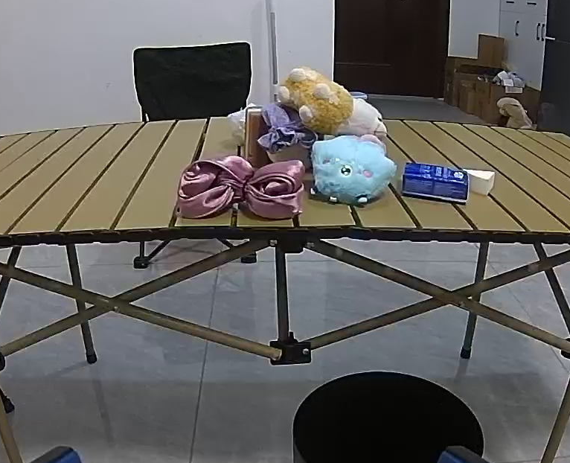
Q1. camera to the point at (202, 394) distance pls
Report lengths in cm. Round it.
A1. The camera is 104 centimeters from the point at (202, 394).

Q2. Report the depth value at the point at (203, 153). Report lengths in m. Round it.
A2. 0.79 meters.

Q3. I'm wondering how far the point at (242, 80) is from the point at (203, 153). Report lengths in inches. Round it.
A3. 37 inches

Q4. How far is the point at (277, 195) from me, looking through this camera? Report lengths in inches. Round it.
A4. 21 inches, roughly.

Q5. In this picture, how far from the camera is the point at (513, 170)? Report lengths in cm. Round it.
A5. Maybe 75 centimeters.

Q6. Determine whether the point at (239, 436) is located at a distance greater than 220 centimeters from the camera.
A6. no

